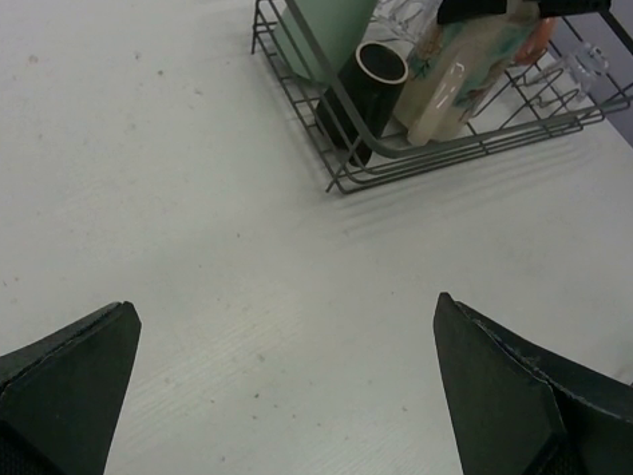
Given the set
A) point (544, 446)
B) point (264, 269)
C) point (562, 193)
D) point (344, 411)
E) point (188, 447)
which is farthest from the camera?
point (562, 193)

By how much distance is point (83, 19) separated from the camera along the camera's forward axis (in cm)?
49.0

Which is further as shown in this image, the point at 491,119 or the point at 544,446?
the point at 491,119

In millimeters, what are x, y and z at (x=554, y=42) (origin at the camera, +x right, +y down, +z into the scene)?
(346, -284, 765)

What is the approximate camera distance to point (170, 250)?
0.41 m

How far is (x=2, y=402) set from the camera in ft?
0.27

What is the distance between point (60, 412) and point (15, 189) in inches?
13.65

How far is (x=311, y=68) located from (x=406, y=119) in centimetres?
10.9

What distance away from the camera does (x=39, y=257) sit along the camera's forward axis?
376 mm

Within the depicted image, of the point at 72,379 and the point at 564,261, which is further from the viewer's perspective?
the point at 564,261

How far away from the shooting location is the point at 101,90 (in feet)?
1.51

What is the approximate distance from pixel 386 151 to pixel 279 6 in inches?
11.51

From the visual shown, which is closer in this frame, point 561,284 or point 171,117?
point 171,117

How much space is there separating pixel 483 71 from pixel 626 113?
0.41m

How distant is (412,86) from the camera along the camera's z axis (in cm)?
51.2

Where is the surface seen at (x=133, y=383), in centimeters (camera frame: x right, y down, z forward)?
(-12.8, 10.2, 35.8)

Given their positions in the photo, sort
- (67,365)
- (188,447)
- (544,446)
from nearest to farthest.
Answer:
1. (544,446)
2. (67,365)
3. (188,447)

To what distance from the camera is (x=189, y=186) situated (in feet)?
1.46

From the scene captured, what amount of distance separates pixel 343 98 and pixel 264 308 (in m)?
0.18

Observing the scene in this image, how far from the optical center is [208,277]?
414 mm

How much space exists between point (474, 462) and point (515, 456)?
2.2 centimetres

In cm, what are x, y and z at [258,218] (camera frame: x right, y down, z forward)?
(-5.0, -1.6, 45.5)

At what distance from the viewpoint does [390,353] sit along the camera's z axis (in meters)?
0.44
